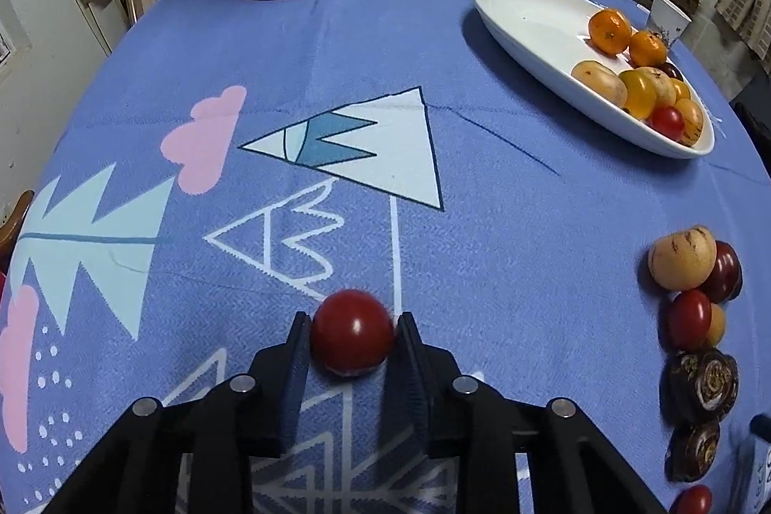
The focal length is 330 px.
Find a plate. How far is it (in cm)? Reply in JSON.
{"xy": [532, 11], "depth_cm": 25.0}
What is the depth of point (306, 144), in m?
0.174
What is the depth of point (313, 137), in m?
0.176
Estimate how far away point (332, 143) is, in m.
0.174
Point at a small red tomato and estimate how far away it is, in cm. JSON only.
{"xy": [352, 336], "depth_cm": 10.5}
